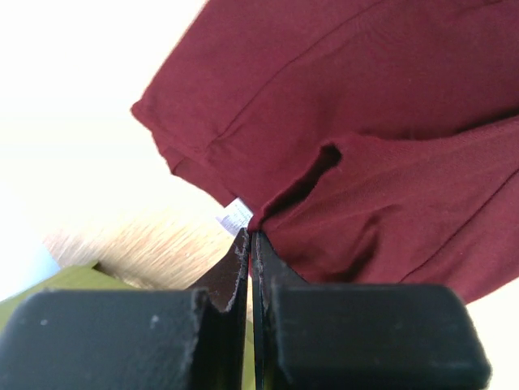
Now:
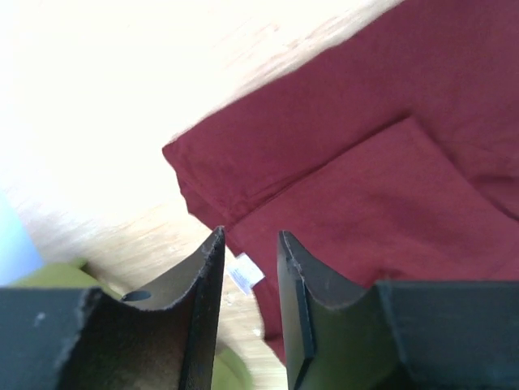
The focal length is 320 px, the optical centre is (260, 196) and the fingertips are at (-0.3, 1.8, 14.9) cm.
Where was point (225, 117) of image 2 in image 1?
[180, 53]
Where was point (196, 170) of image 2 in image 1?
[166, 121]
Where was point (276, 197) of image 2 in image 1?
[246, 123]
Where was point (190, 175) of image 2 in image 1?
[163, 129]
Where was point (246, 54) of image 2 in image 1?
out of view
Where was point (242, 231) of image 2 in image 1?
[222, 175]
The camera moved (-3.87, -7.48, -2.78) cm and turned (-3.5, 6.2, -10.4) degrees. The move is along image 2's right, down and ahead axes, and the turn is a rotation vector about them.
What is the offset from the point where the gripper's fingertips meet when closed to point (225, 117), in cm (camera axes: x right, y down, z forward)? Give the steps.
Match in image 1: (180, 53)
Lens distortion: small
Without the rotation = (180, 53) rotated by (3.5, -6.2, 10.4) degrees = (170, 8)
Shift in y = 8 - 117 = -109 px
Pixels from centre = 8 - 196 = -188 px
Depth = (focal length * move down - pixels from centre * move ahead) / shift = (320 * (-7.48) - (-188) * (-2.78)) / (-109) = (-2393.6 - 522.64) / (-109) = -2916.24 / (-109) = 26.8 cm
Right of the camera = (x - centre x) * depth / focal length = (225 - 260) * 26.8 / 320 = -2.9 cm
Down from the camera = (y - centre y) * depth / focal length = (117 - 196) * 26.8 / 320 = -6.6 cm
From the fingertips = (right, down, depth) - fingertips = (-2.9, -6.6, 26.8) - (-0.3, 1.8, 14.9) = (-2.6, -8.4, 11.9) cm
If I closed now, would that point be between the fingertips? no
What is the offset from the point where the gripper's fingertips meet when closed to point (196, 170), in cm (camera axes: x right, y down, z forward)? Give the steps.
Match in image 1: (166, 121)
Lens distortion: small
Without the rotation = (166, 121) rotated by (3.5, -6.2, 10.4) degrees = (143, 77)
Shift in y = 77 - 170 = -93 px
Pixels from centre = 77 - 196 = -119 px
Depth = (focal length * move down - pixels from centre * move ahead) / shift = (320 * (-7.48) - (-119) * (-2.78)) / (-93) = (-2393.6 - 330.82) / (-93) = -2724.42 / (-93) = 29.3 cm
Right of the camera = (x - centre x) * depth / focal length = (196 - 260) * 29.3 / 320 = -5.9 cm
Down from the camera = (y - centre y) * depth / focal length = (170 - 196) * 29.3 / 320 = -2.4 cm
From the fingertips = (right, down, depth) - fingertips = (-5.9, -2.4, 29.3) - (-0.3, 1.8, 14.9) = (-5.6, -4.2, 14.4) cm
If I closed now, would that point be between the fingertips? no
